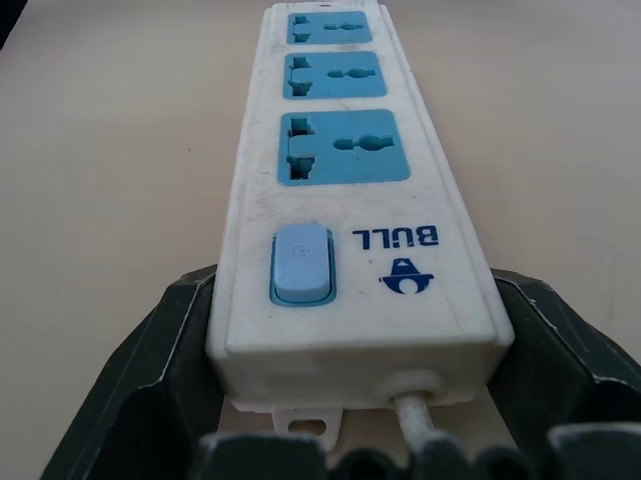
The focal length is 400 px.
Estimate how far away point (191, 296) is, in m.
0.073
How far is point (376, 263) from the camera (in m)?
0.076
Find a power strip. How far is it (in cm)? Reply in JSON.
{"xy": [357, 300], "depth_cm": 7.1}
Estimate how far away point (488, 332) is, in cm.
6.7
